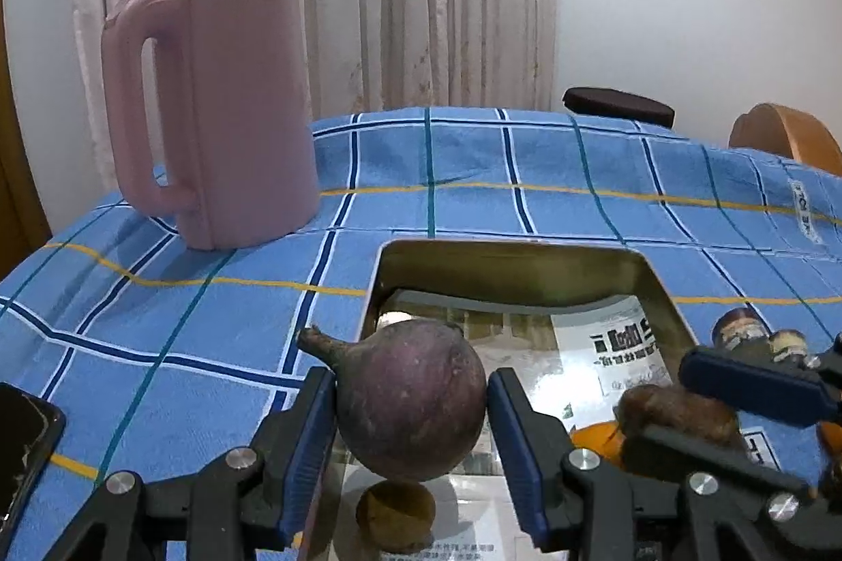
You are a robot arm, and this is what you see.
Q1. If the robot must push one through a tight opening, which is the riskier choice, the pink jug or the large purple fruit seen at (412, 383)?
A1. The pink jug.

Q2. If the image is read out row by row starting from the top, is the pink jug reached after the large purple fruit seen at (412, 383)?
A2. No.

Q3. Of the statements the pink jug is nearer or the large purple fruit seen at (412, 383) is nearer, regarding closeness to the lens, which one holds?
A3. The large purple fruit is nearer.

Q4. Would the pink jug be cut away before the middle if you cropped the photo bit by bit from its right side?
A4. No.

Q5. Lit by the same flash from equal distance, which of the pink jug or the large purple fruit seen at (412, 383) would block more of the light?
A5. The pink jug.

Q6. Suppose the camera faces due south. Is the large purple fruit seen at (412, 383) on the east or west side of the pink jug?
A6. West.

